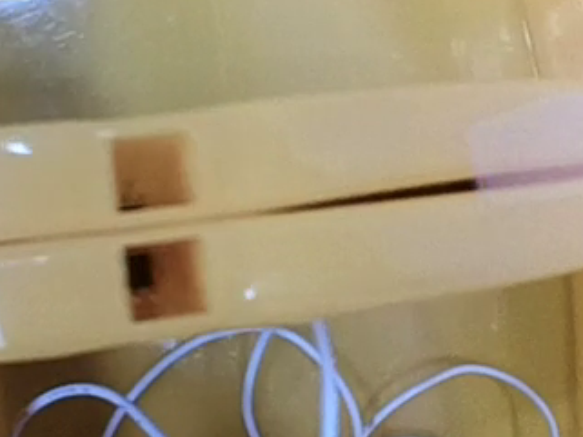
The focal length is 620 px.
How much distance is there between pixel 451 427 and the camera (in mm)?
143

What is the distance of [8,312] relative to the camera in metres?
0.05

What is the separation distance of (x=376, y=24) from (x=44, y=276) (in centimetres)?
11.8

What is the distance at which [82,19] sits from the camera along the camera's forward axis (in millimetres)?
126

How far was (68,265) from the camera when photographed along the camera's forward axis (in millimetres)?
49

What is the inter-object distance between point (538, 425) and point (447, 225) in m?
0.12

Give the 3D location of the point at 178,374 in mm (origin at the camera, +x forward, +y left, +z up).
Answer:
(125, 23, -33)

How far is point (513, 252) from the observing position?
0.06 m

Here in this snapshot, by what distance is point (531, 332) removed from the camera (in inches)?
5.98

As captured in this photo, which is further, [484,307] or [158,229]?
[484,307]

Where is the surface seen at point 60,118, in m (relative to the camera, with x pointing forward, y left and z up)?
(0.123, 0.048, 0.021)

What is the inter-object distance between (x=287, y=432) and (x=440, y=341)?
42mm

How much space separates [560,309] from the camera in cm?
15.5

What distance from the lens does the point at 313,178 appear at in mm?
56

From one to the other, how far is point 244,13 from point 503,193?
0.303 ft

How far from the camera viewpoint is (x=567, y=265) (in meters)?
0.06

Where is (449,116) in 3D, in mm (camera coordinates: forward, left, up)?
(61, -16, 10)

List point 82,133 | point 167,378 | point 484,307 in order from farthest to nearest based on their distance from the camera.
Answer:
point 484,307 > point 167,378 > point 82,133

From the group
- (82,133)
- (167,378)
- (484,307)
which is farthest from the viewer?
(484,307)

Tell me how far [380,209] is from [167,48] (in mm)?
89

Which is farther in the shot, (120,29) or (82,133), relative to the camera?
(120,29)

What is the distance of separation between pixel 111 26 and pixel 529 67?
0.11 meters

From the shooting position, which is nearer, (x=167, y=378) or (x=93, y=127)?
(x=93, y=127)
